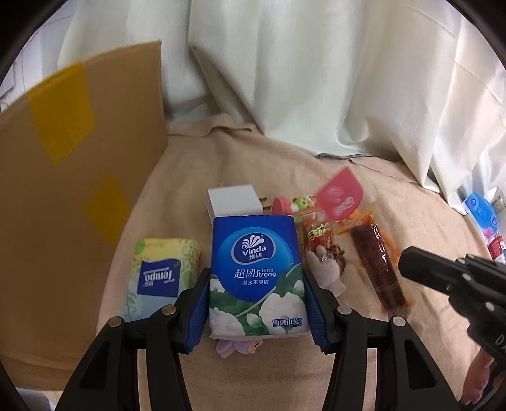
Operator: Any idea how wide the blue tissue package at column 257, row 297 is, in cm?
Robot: 5.2cm
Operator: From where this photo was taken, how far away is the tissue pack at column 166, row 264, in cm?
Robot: 12.9cm
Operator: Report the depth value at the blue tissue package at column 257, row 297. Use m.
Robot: 0.098m
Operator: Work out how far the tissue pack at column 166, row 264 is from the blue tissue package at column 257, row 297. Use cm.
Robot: 7.4cm
